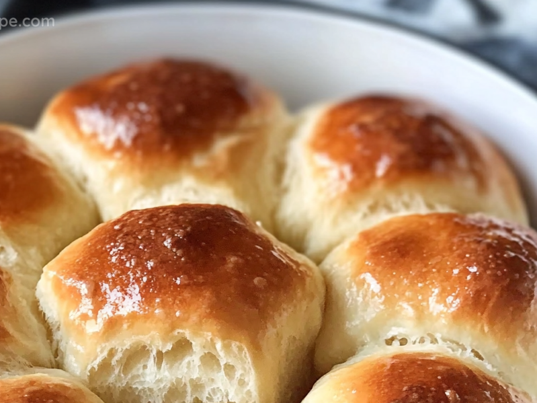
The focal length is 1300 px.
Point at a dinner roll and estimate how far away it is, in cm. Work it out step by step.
Position in the image: (184, 311)
Edges: (37, 295), (318, 325)
Span in the image = √((318 − 37)² + (325 − 295)²) = 283 px
Physical span ≈ 8.0 cm
Depth = focal length × physical span / span in the image = 1300 × 8.0 / 283 = 36.7 cm
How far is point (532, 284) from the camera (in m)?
0.38
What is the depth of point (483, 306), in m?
0.37
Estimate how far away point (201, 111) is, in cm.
43.8
